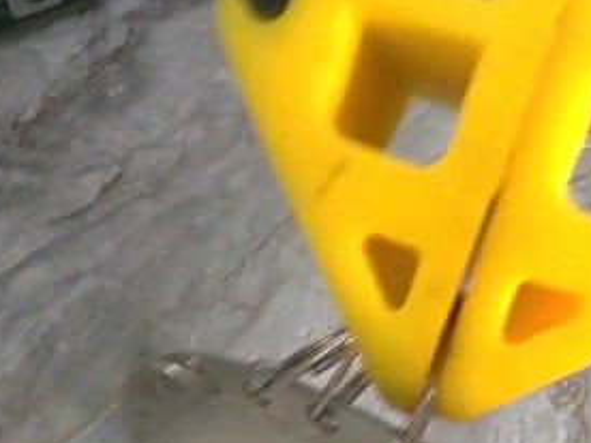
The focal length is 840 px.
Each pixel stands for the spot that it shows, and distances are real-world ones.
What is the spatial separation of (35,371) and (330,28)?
234mm

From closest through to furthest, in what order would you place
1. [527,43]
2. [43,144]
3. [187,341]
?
[527,43] < [187,341] < [43,144]

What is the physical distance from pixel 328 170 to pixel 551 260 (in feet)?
0.06

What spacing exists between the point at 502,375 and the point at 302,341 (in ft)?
0.70

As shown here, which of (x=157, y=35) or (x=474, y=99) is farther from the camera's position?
(x=157, y=35)

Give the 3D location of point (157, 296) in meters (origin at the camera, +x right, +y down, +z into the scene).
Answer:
(-0.049, 0.027, 0.295)

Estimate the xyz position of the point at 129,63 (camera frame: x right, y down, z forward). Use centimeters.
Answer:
(-7.9, -7.5, 40.6)

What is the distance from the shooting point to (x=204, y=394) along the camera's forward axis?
26.3 centimetres

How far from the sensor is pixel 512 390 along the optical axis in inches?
2.67

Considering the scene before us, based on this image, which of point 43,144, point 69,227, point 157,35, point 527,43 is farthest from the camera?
point 157,35

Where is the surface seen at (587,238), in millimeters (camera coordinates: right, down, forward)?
(21, 1, 62)

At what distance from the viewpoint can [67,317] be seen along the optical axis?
0.29m

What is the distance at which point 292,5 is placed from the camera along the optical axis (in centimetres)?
6.4

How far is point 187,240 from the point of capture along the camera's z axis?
31.5 centimetres

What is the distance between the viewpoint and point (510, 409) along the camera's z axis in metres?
0.26

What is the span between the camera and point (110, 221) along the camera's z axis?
32.5cm

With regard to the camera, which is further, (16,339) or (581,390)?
(16,339)

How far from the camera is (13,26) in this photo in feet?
1.42

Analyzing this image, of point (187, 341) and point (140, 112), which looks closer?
point (187, 341)

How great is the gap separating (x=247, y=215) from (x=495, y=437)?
12.9cm

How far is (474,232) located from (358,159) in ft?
0.03

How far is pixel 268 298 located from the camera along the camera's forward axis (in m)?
0.29

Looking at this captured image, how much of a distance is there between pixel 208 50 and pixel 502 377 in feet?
1.19
